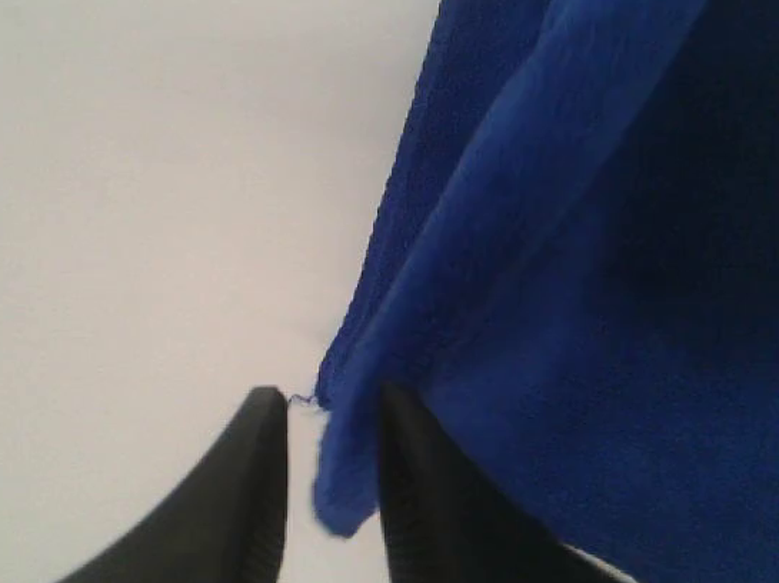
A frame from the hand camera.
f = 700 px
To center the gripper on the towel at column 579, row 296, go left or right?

Hmm, right.

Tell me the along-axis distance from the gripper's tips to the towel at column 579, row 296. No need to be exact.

0.07 m ahead.

